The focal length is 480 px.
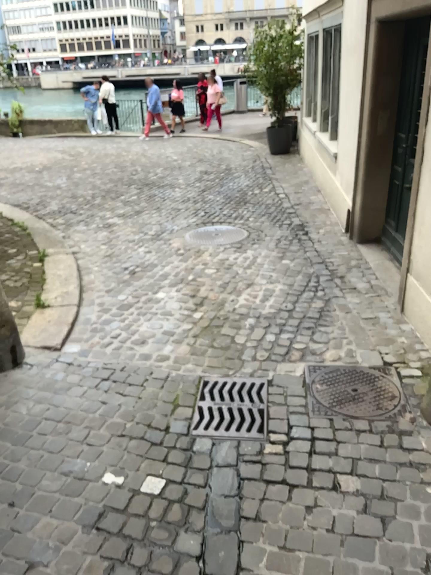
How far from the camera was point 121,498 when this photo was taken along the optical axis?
1.96 metres

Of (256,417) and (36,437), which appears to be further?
(256,417)

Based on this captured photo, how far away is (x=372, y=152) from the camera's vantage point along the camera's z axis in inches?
174

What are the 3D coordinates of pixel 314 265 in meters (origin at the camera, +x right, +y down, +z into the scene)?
(0.90, -0.15, 4.34)

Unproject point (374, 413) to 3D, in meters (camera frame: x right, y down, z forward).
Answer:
(0.82, 0.67, 2.46)

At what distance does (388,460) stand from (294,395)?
64 cm

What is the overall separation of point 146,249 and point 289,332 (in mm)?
1961

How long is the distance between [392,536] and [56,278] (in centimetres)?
323

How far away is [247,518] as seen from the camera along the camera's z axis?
186 centimetres

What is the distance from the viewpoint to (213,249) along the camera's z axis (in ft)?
15.3

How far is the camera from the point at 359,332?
10.8 ft

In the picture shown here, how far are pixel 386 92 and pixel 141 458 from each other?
3647mm

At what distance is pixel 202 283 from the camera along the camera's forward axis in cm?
404

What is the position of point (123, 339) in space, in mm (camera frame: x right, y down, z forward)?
(-613, 390, 3254)

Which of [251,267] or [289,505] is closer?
[289,505]

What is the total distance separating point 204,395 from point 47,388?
87 cm

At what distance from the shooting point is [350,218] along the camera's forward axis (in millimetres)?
4844

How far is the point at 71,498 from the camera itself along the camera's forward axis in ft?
6.38

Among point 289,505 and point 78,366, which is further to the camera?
point 78,366

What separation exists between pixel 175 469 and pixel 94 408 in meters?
0.61

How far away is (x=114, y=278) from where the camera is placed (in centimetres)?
418

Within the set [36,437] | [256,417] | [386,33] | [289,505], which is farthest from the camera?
[386,33]

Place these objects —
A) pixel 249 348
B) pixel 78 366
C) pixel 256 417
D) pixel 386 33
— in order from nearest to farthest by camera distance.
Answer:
pixel 256 417 < pixel 78 366 < pixel 249 348 < pixel 386 33
